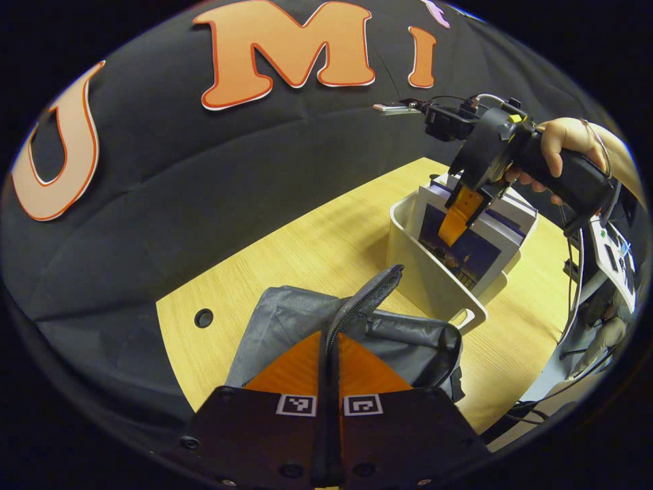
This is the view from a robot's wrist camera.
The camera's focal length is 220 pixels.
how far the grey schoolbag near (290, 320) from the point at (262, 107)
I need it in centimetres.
Approx. 44.1 cm
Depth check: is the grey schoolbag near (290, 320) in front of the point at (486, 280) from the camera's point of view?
No
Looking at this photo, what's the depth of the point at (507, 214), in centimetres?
Approx. 24.0 cm
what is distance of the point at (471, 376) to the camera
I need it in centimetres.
Approx. 26.3 cm
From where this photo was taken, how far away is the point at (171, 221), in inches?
Approx. 13.7 in
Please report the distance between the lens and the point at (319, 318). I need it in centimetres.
Approx. 37.6 cm
